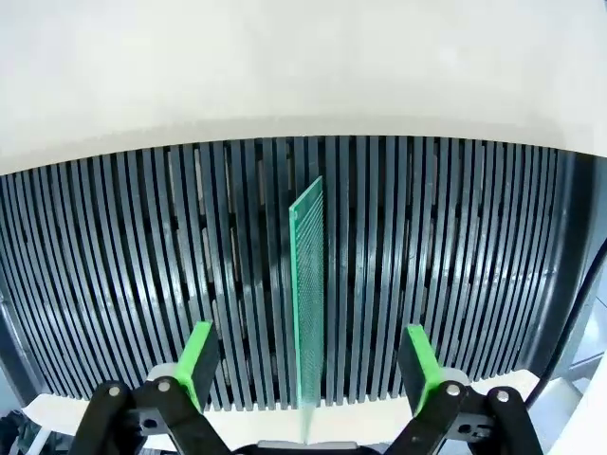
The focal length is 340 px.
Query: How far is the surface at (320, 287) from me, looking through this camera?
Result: ~18.6 cm.
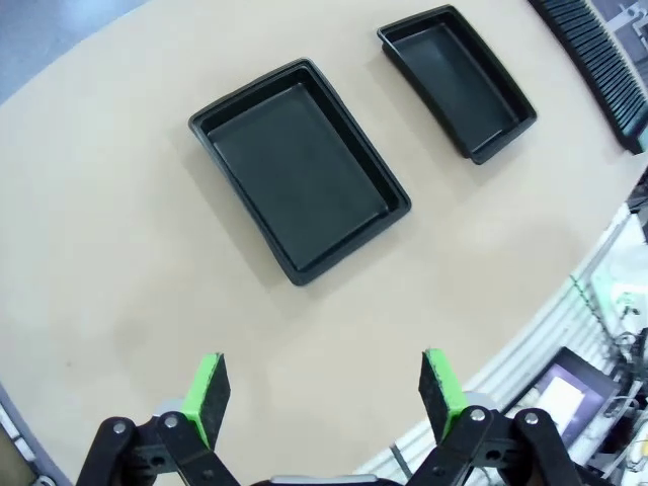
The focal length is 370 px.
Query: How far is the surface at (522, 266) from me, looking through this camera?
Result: ~40.6 cm.
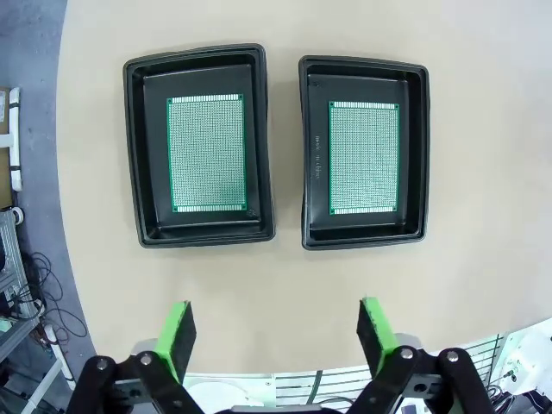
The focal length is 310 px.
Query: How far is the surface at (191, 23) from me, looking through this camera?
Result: ~27.8 cm.
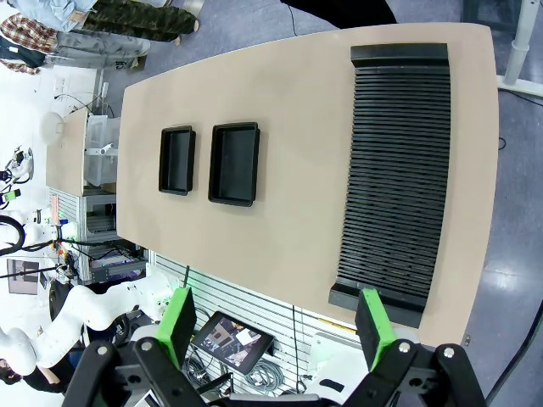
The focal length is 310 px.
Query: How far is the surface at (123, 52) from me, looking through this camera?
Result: ~233.8 cm.
